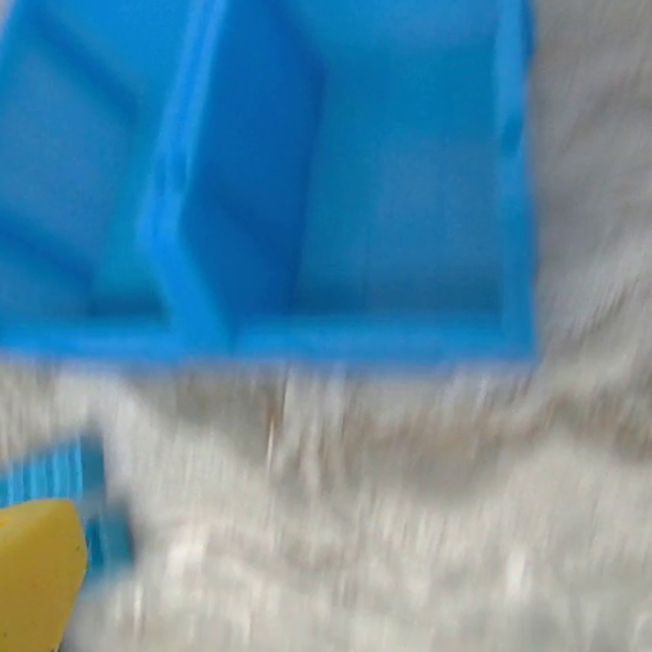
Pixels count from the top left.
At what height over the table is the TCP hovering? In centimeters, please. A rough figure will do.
20cm.
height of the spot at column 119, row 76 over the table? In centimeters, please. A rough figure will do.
3cm.
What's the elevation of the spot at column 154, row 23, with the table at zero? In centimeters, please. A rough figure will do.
6cm.
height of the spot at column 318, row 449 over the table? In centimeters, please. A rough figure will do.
0cm.
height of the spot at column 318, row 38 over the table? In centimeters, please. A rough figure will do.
3cm.
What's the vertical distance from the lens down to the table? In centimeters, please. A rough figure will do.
30cm.
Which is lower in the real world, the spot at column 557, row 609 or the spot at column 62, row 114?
The spot at column 557, row 609.
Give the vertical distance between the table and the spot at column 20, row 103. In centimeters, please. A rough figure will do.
9cm.
